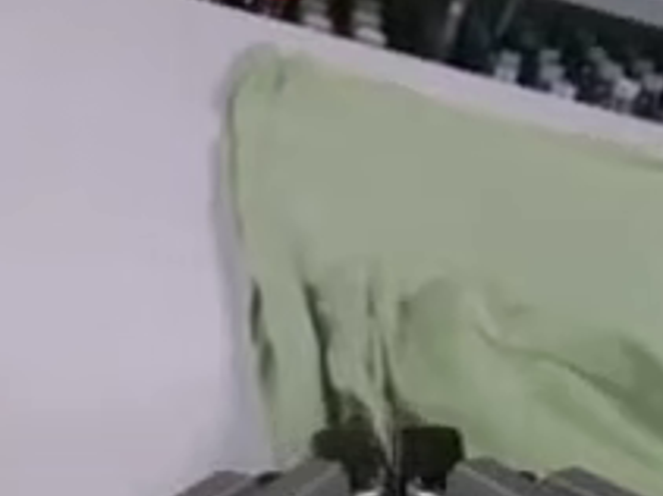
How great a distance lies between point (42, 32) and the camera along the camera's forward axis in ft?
1.456

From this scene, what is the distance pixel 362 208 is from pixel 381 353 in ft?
0.335

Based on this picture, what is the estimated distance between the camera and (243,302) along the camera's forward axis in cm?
32.2

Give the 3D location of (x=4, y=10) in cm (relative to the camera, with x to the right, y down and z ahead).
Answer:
(-14.4, -10.5, 45.1)

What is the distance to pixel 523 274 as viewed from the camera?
38.7 cm

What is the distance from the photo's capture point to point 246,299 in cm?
32.4

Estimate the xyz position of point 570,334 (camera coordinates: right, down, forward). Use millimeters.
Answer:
(80, 29, 351)

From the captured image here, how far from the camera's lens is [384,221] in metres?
0.391

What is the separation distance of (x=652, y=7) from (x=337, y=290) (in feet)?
3.522

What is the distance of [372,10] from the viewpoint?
1.382 m

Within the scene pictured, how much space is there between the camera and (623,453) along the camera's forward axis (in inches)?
11.27

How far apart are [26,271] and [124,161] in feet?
0.262

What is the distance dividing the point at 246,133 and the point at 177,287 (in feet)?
0.352

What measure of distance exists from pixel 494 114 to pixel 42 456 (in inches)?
13.24

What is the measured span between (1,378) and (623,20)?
1.416 meters

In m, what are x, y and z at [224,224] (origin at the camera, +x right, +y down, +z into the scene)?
(-0.037, -0.008, 0.357)

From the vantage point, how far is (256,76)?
449 mm

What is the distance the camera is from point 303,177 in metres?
0.399
